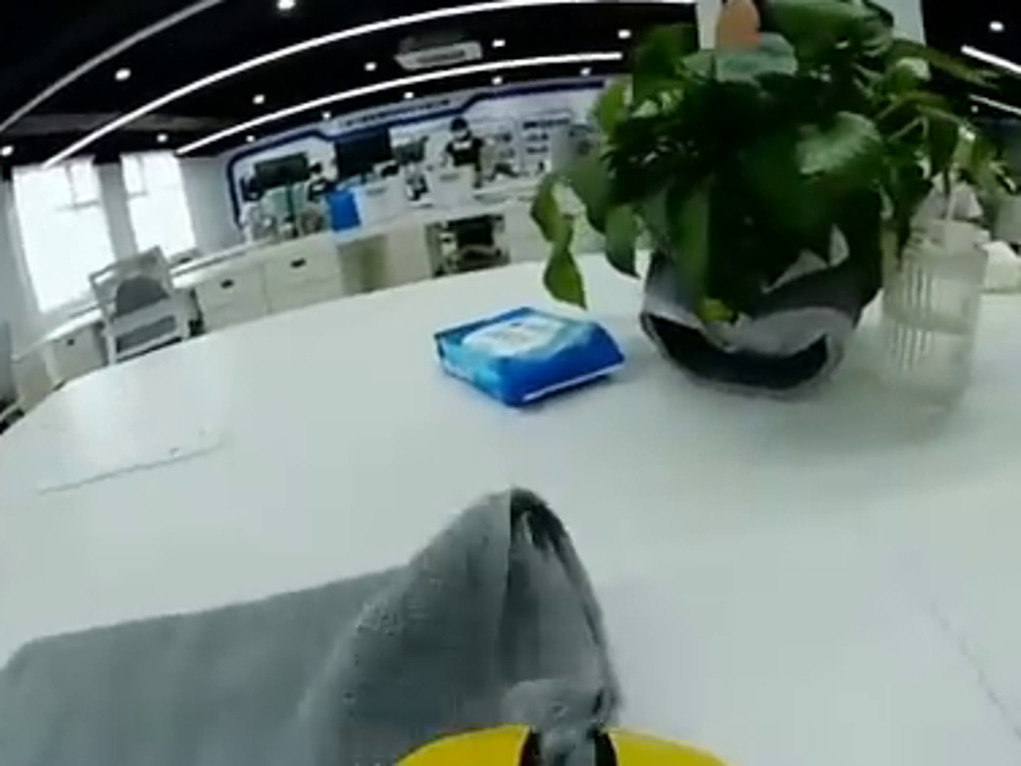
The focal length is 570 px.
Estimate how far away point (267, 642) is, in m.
0.236
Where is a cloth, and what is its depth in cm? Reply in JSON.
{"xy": [234, 745], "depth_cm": 18.5}
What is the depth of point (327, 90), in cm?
494.6
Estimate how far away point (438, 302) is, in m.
0.821
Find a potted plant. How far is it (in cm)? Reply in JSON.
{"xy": [764, 172], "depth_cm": 29.5}
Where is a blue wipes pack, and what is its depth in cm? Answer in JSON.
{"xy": [525, 349], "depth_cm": 46.1}
